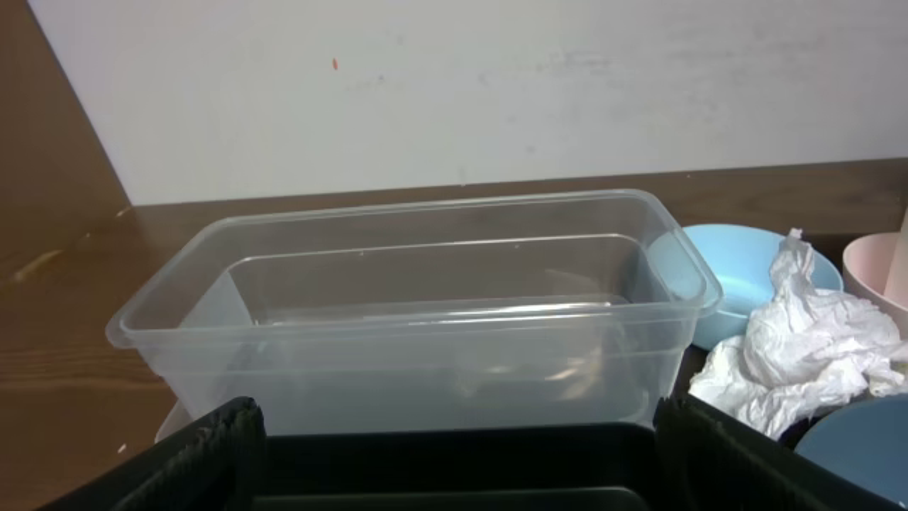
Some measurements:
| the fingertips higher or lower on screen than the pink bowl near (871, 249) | lower |
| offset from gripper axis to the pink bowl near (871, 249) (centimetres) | right: 30.3 / down: 7.0 |
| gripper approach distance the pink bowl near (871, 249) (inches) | 9.1 |
